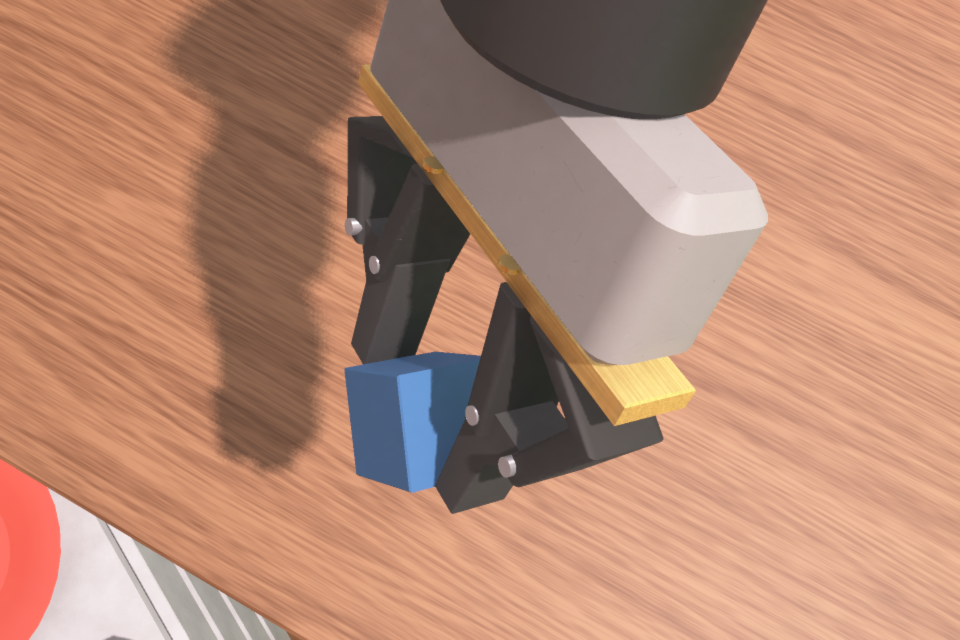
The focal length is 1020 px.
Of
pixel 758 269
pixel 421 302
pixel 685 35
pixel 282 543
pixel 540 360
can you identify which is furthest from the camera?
pixel 758 269

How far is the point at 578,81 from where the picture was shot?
0.17 m

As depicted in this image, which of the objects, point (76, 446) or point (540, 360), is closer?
point (540, 360)

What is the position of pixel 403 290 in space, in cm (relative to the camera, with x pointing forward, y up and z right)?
(25.8, 0.7, -1.9)

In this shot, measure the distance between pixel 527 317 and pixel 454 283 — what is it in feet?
1.03

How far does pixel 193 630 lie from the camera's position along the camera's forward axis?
885mm

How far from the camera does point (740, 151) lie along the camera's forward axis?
0.54 metres

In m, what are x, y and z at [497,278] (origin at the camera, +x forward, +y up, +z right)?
(0.525, 0.021, 0.009)

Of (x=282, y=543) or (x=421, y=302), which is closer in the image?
(x=421, y=302)

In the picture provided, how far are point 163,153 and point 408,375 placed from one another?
34.8 centimetres

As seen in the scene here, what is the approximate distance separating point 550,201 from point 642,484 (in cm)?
33.3

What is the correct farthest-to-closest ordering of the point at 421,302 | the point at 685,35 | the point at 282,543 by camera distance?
1. the point at 282,543
2. the point at 421,302
3. the point at 685,35

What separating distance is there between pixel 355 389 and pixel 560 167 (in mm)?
104

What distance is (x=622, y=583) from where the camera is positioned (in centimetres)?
48.6

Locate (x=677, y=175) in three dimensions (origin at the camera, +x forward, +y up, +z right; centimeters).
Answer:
(17.0, 2.4, 3.3)

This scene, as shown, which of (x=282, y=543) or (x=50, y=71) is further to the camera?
(x=50, y=71)

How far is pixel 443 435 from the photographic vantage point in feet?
0.83

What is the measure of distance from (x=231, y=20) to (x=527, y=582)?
34.1 centimetres

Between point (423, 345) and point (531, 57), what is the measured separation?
351 mm

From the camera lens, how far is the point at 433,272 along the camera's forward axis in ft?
0.85

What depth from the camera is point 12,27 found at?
0.56m

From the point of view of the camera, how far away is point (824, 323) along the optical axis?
0.52 meters

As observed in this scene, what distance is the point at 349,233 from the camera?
0.26 meters
